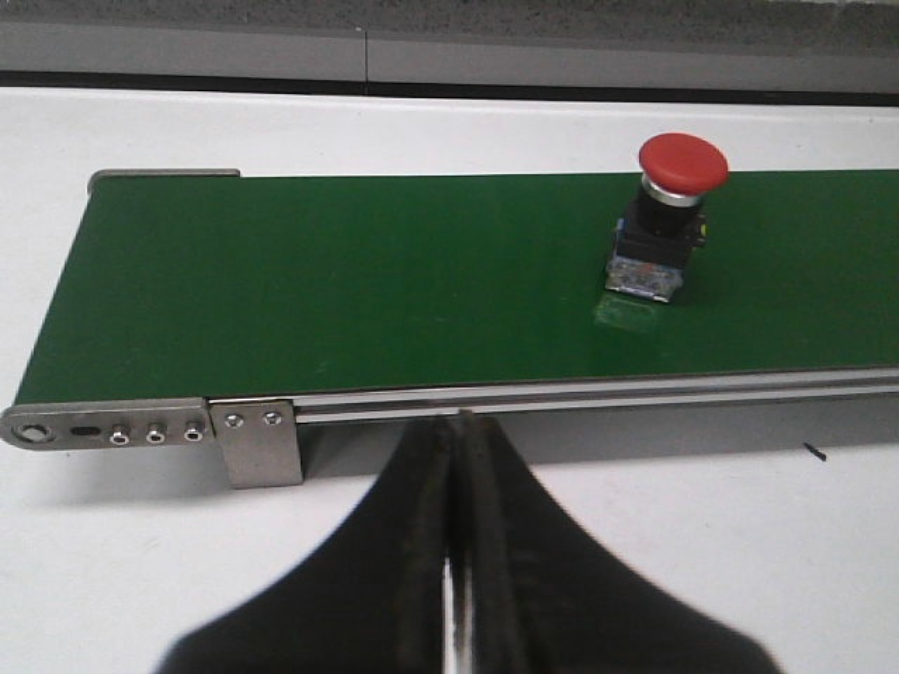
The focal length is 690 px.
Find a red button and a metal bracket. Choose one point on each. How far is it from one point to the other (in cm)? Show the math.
Red button: at (684, 164), depth ≈ 29.1 cm
Metal bracket: at (257, 428), depth ≈ 29.7 cm
Gap in the image plane ≈ 21.3 cm
Depth gap = 29.7 - 29.1 = 0.6 cm
Straight-line distance = √(gap in the image plane² + depth gap²) = √(21.3² + 0.6²) = 21.3 cm
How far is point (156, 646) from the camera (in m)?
0.283
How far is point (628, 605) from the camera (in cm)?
6.6
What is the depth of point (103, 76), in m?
0.560
